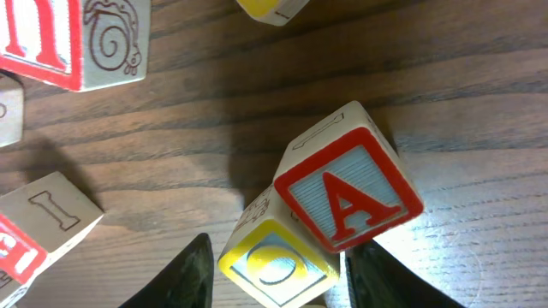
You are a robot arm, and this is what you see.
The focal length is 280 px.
Estimate how far the surface at (x=473, y=269) lies from the surface at (x=516, y=257) in the physical scene.
Answer:
1.4 cm or so.
Range to the surface at (x=471, y=108)?
Answer:
Close to 8.6 cm.
How far into the scene is the surface at (x=16, y=167), counting from the camera?
Answer:
The surface at (x=16, y=167) sits about 13.6 cm away.
Distance between the surface at (x=456, y=182) and the surface at (x=471, y=108) please
Answer:
Estimated: 2.6 cm.
camera to the surface at (x=473, y=269) distance pls
Answer:
The depth is 10.5 cm.
